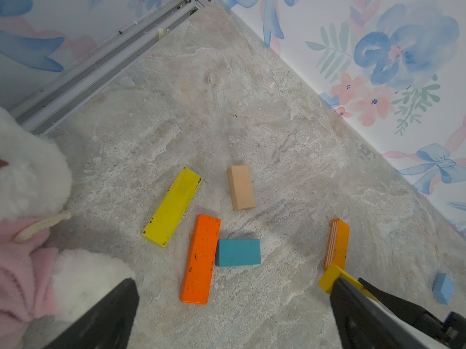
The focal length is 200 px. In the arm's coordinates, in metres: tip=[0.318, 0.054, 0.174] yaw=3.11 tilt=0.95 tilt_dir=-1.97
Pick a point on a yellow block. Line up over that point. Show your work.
Yellow block: pixel (158, 232)
Spot straight below the gripper: (172, 270)
Error right in the image ~ -0.021 m
Error up in the image ~ 0.037 m
Image right, in the arm's axes = (cos(yaw), sin(yaw)) = (cos(3.11), sin(3.11)) = (-1.000, 0.032)
Image up, in the arm's axes = (-sin(yaw), cos(yaw)) = (-0.032, -1.000)
Move = error right * image right + error up * image up = -0.021 * (-1.000, 0.032) + 0.037 * (-0.032, -1.000) = (0.020, -0.038) m
New position = tip + move = (0.318, 0.054) + (0.020, -0.038) = (0.338, 0.016) m
Length of the move = sqrt(0.020**2 + (-0.038)**2) = 0.043 m
Already lined up (within 0.02 m)? 0.043 >= 0.02, so no
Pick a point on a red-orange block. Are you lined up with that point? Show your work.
Red-orange block: pixel (196, 285)
Spot straight below the gripper: (172, 270)
Error right in the image ~ 0.025 m
Error up in the image ~ -0.013 m
Image right, in the arm's axes = (cos(yaw), sin(yaw)) = (cos(3.11), sin(3.11)) = (-1.000, 0.032)
Image up, in the arm's axes = (-sin(yaw), cos(yaw)) = (-0.032, -1.000)
Move = error right * image right + error up * image up = 0.025 * (-1.000, 0.032) + (-0.013) * (-0.032, -1.000) = (-0.025, 0.014) m
New position = tip + move = (0.318, 0.054) + (-0.025, 0.014) = (0.293, 0.068) m
Length of the move = sqrt((-0.025)**2 + 0.014**2) = 0.029 m
Lined up (within 0.02 m)? 0.029 >= 0.02, so no
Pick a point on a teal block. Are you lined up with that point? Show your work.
Teal block: pixel (237, 252)
Spot straight below the gripper: (172, 270)
Error right in the image ~ 0.074 m
Error up in the image ~ 0.018 m
Image right, in the arm's axes = (cos(yaw), sin(yaw)) = (cos(3.11), sin(3.11)) = (-1.000, 0.032)
Image up, in the arm's axes = (-sin(yaw), cos(yaw)) = (-0.032, -1.000)
Move = error right * image right + error up * image up = 0.074 * (-1.000, 0.032) + 0.018 * (-0.032, -1.000) = (-0.075, -0.016) m
New position = tip + move = (0.318, 0.054) + (-0.075, -0.016) = (0.243, 0.038) m
Length of the move = sqrt((-0.075)**2 + (-0.016)**2) = 0.077 m
Lined up (within 0.02 m)? 0.077 >= 0.02, so no
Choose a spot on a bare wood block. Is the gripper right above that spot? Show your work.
Bare wood block: pixel (238, 172)
Spot straight below the gripper: (172, 270)
Error right in the image ~ 0.076 m
Error up in the image ~ 0.117 m
Image right, in the arm's axes = (cos(yaw), sin(yaw)) = (cos(3.11), sin(3.11)) = (-1.000, 0.032)
Image up, in the arm's axes = (-sin(yaw), cos(yaw)) = (-0.032, -1.000)
Move = error right * image right + error up * image up = 0.076 * (-1.000, 0.032) + 0.117 * (-0.032, -1.000) = (-0.080, -0.115) m
New position = tip + move = (0.318, 0.054) + (-0.080, -0.115) = (0.238, -0.061) m
Length of the move = sqrt((-0.080)**2 + (-0.115)**2) = 0.140 m
Lined up (within 0.02 m)? 0.140 >= 0.02, so no
